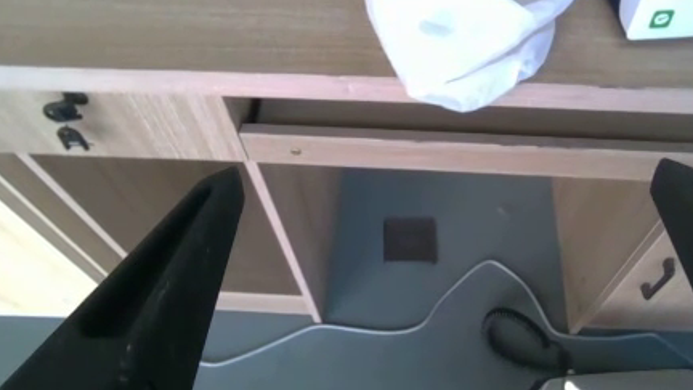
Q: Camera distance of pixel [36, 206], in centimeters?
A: Seen from the camera, pixel [36, 206] lies at a depth of 69.5 cm.
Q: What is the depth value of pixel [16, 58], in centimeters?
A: The distance between the lens and pixel [16, 58] is 47.0 cm.
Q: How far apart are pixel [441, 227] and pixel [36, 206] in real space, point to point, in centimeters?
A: The distance of pixel [441, 227] from pixel [36, 206] is about 72.0 cm.
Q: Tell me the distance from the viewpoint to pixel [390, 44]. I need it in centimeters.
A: In camera coordinates, pixel [390, 44] has a depth of 37.8 cm.
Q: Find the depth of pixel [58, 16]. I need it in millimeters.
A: The camera sees pixel [58, 16] at a depth of 498 mm.
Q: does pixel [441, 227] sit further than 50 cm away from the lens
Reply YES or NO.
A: YES
